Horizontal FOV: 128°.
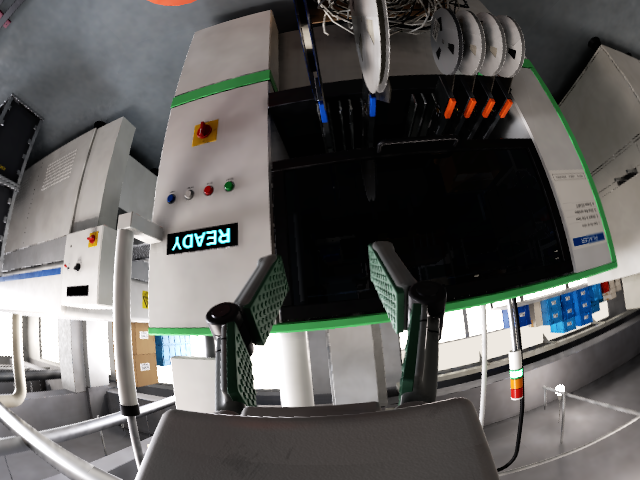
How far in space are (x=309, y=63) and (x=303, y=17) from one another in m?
0.10

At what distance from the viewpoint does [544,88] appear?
0.67 m

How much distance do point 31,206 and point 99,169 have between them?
839 mm

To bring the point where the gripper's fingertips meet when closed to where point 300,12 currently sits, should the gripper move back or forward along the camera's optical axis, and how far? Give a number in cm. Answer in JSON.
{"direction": "forward", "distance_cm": 21.8}

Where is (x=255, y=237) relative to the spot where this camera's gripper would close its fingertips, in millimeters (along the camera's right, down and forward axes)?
(-151, -26, 489)

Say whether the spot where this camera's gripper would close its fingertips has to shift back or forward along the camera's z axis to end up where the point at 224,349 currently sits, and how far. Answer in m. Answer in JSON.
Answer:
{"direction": "back", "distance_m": 0.060}

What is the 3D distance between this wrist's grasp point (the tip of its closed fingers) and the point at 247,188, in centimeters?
57.6

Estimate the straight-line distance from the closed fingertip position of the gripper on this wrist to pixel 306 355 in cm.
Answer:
101.6

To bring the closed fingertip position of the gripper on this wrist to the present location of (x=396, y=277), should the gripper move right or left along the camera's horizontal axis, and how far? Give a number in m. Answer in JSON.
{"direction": "right", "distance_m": 0.030}

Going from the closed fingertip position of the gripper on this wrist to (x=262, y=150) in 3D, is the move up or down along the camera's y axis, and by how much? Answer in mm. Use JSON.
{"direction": "up", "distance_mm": 252}

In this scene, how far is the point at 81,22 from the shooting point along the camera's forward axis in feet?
2.48

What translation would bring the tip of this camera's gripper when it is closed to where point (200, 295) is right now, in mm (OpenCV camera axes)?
(-284, 110, 468)

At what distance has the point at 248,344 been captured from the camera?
0.402 feet

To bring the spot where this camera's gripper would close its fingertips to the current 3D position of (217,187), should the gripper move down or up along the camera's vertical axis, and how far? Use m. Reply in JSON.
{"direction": "up", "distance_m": 0.155}

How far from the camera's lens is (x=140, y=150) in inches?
74.59

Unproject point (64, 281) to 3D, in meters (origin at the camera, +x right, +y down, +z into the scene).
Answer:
(-1.329, 0.216, 1.063)

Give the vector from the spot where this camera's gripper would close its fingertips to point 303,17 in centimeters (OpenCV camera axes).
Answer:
(-3.1, -39.3, 22.3)

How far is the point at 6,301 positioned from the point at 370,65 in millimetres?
2597

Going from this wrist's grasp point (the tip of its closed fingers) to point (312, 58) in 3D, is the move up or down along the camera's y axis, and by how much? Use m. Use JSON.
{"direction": "up", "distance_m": 0.350}

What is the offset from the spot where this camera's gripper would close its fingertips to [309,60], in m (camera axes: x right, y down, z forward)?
(-0.023, -0.349, 0.298)
